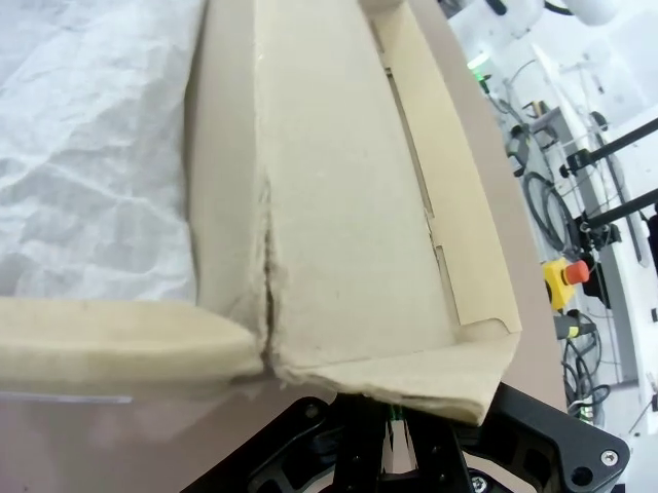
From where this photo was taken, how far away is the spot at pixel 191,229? Somewhere near 96 mm.
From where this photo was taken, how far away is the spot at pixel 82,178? Somewhere near 68 mm.
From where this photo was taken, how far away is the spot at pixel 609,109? Somewhere near 830 mm.
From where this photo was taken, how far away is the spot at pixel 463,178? Somewhere near 255 mm.
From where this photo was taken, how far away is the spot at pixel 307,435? Somewhere near 92 mm.
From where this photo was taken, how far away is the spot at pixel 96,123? Somewhere near 74 mm.
